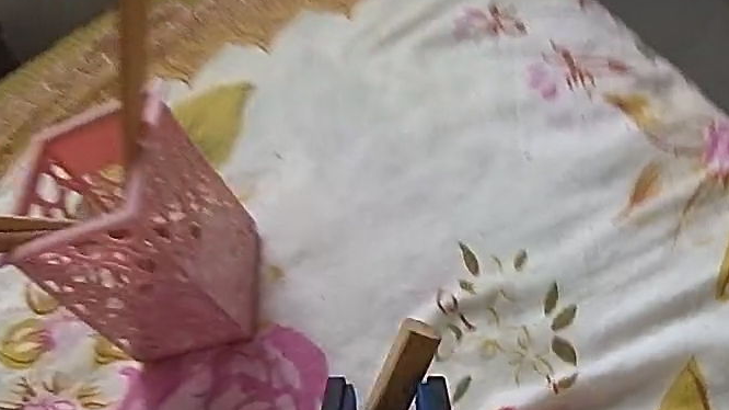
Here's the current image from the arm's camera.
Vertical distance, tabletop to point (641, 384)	0.000m
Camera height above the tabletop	0.234m
